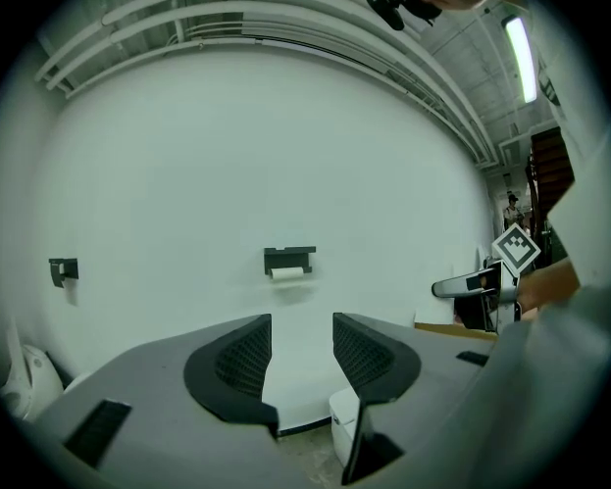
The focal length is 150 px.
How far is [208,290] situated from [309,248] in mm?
417

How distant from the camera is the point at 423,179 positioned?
898mm

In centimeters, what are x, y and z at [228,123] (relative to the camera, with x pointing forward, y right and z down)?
(51.6, -35.3, -55.2)

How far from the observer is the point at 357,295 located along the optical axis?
677 millimetres

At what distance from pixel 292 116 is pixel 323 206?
50.5cm

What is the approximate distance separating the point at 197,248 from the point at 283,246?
0.333 meters

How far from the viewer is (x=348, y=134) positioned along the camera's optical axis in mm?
698

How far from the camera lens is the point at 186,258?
470mm

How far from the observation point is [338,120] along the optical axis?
0.686 meters

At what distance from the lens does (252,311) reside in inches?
21.17

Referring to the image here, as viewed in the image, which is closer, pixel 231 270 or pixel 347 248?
pixel 231 270

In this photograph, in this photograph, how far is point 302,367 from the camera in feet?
1.937

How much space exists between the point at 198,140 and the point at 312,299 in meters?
0.857

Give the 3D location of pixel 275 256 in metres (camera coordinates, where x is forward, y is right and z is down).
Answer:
(0.534, -0.111, 0.043)

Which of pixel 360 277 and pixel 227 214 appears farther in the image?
pixel 360 277

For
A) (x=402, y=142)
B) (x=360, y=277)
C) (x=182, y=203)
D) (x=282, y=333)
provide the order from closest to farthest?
(x=182, y=203), (x=282, y=333), (x=360, y=277), (x=402, y=142)

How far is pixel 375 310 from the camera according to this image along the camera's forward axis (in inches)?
28.06

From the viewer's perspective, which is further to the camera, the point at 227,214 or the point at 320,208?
the point at 320,208

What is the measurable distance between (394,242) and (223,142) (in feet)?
3.246

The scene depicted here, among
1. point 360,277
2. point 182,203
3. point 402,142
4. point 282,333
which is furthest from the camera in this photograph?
point 402,142

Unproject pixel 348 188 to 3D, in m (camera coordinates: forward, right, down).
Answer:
(0.676, 0.209, -0.271)

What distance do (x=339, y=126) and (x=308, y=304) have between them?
933mm

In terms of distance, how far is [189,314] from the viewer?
46.3 cm
